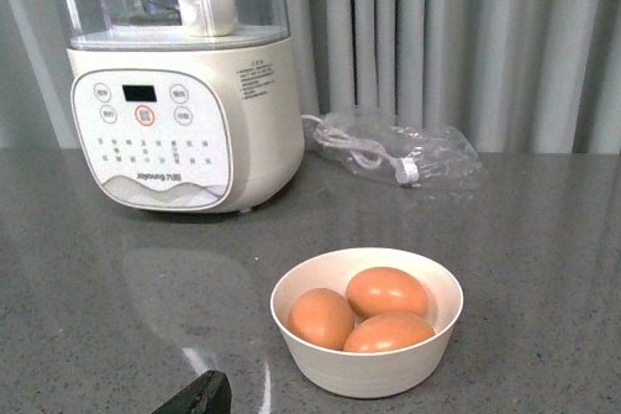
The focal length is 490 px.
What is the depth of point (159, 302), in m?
0.39
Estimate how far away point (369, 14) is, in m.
0.63
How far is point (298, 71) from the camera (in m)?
0.67
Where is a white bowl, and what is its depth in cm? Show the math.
Pixel: (394, 372)
Opposite edges: (277, 322), (454, 322)
Apparent size = 454 - 277 = 177 px
Physical size ~ 10.9 cm
Depth = focal length * physical size / apparent size = 490 * 10.9 / 177 = 30.2 cm
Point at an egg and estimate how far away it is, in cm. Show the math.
Pixel: (391, 330)
Opposite edges: (348, 338), (428, 325)
Apparent size = sqrt((428 - 348)**2 + (338 - 325)**2) = 81 px
Physical size ~ 4.8 cm
Depth = focal length * physical size / apparent size = 490 * 4.8 / 81 = 29.0 cm
